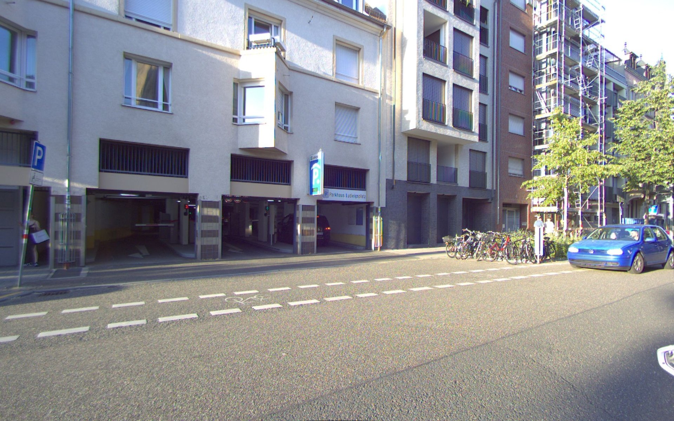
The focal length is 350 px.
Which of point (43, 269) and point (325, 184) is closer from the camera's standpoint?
point (43, 269)

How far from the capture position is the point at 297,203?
14276 mm

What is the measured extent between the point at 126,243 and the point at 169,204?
11.0ft

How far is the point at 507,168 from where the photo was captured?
916 inches

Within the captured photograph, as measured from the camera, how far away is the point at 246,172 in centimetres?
1468

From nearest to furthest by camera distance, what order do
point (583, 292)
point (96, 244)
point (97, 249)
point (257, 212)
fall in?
point (583, 292) → point (97, 249) → point (96, 244) → point (257, 212)

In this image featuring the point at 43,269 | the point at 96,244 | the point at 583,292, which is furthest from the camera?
the point at 96,244

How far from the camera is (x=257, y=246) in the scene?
1595cm

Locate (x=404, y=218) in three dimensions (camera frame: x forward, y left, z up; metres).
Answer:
(17.72, -3.33, -0.28)

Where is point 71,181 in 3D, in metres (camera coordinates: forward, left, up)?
(10.18, 7.89, 0.90)

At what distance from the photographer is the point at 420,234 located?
62.9 feet

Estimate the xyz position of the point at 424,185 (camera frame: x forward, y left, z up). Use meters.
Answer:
(18.61, -4.59, 1.46)

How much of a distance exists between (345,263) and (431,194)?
872 cm

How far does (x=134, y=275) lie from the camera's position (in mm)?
9028

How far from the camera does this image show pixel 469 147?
21044 mm

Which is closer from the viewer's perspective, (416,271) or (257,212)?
(416,271)

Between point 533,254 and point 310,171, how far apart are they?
29.3 feet

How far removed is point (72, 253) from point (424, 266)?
10706 millimetres

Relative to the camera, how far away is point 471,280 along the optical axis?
8.53 metres

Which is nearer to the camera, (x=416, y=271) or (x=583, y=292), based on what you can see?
(x=583, y=292)

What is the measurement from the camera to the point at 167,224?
16442 millimetres

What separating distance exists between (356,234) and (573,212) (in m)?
19.8

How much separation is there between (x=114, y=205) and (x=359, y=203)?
49.7ft
